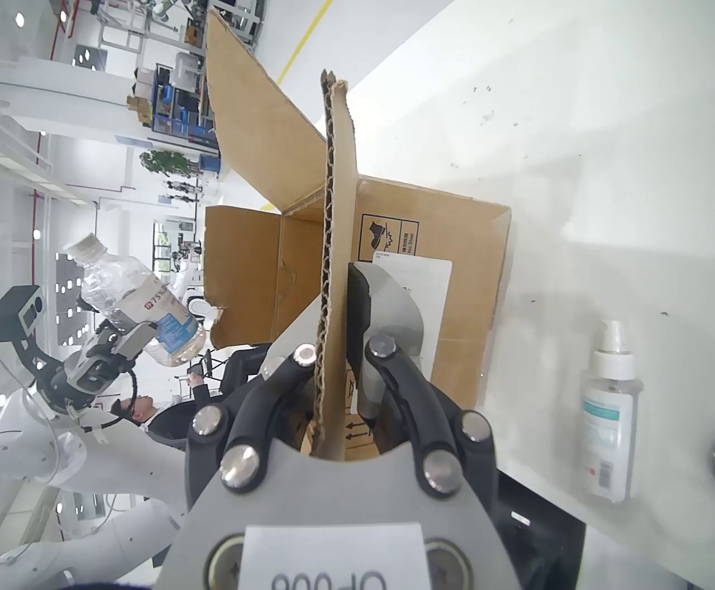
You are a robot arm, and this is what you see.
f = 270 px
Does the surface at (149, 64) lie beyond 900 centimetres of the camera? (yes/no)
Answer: No.
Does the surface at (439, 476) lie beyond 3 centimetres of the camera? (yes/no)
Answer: Yes.
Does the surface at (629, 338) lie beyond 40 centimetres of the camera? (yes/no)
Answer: No.
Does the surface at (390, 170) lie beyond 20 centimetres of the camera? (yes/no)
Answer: Yes.
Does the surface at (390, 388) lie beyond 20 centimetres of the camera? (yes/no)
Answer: No.
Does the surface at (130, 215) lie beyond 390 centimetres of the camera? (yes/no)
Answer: Yes.
